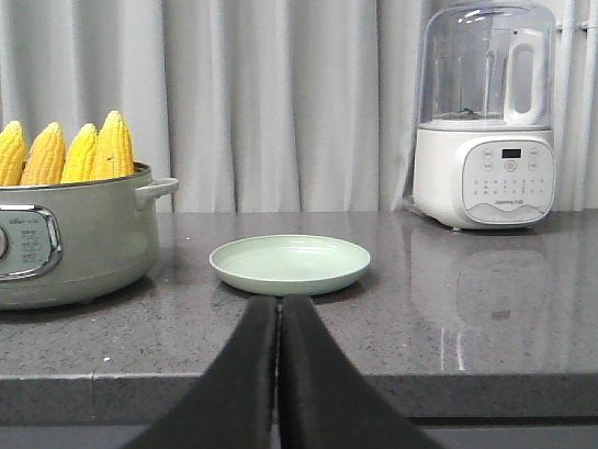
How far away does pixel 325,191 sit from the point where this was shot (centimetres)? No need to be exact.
approx. 103 cm
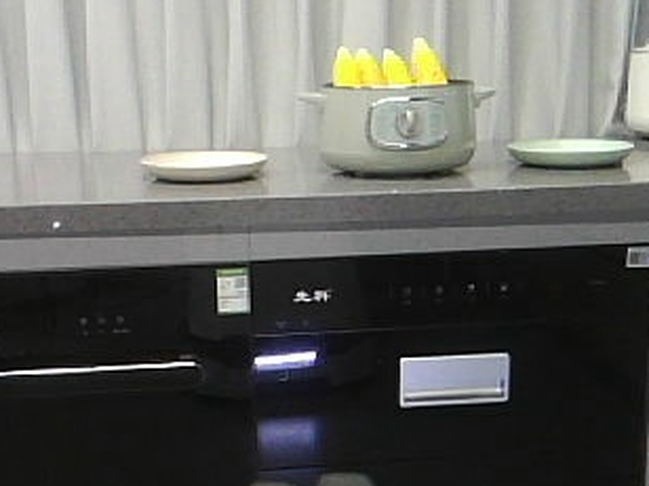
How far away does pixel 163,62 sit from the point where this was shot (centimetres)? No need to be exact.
approx. 198 cm
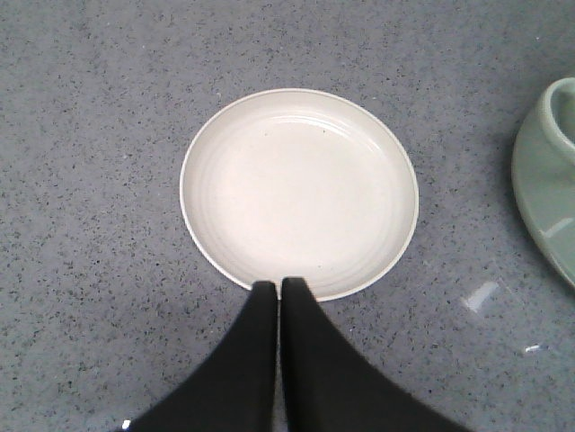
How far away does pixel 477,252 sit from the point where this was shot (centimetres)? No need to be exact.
approx. 38 cm
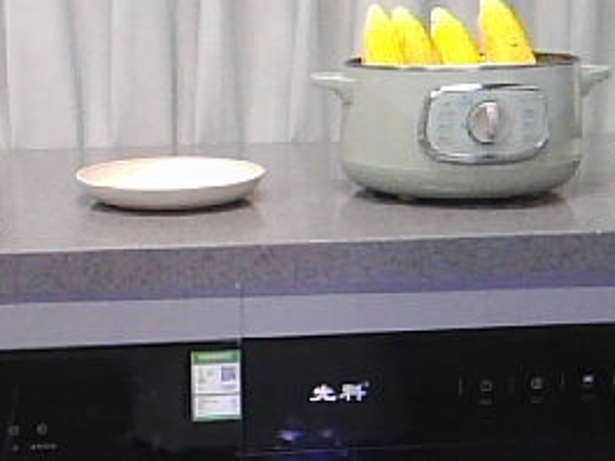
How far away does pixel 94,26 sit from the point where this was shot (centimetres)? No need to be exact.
approx. 156 cm
